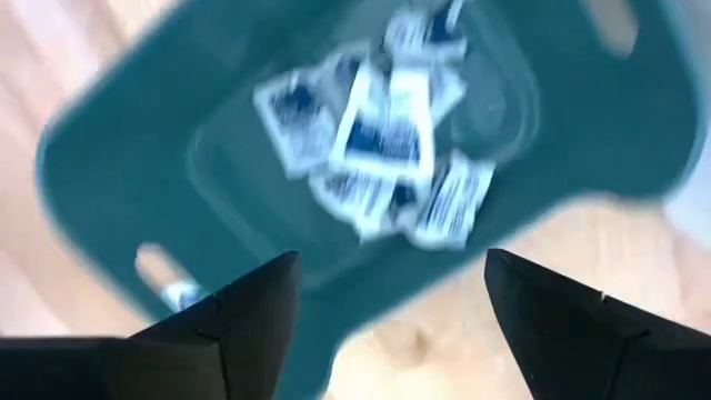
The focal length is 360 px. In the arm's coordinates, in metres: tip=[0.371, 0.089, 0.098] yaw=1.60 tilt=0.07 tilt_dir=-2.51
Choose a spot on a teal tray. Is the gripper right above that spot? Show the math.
Teal tray: pixel (159, 170)
Where the gripper would land: (384, 192)
Error right in the picture ≈ -0.110 m
Error up in the picture ≈ 0.012 m
Picture right, in the arm's axes = (cos(yaw), sin(yaw)) = (cos(1.60), sin(1.60)) = (-0.029, 1.000)
Picture up, in the arm's axes = (-sin(yaw), cos(yaw)) = (-1.000, -0.029)
Move = error right × picture right + error up × picture up = -0.110 × (-0.029, 1.000) + 0.012 × (-1.000, -0.029) = (-0.009, -0.110) m
Target = tip + move = (0.371, 0.089) + (-0.009, -0.110) = (0.362, -0.021) m
Distance to move = √((-0.009)² + (-0.110)²) = 0.110 m
Lined up (within 0.02 m)? 0.110 ≥ 0.02, so no
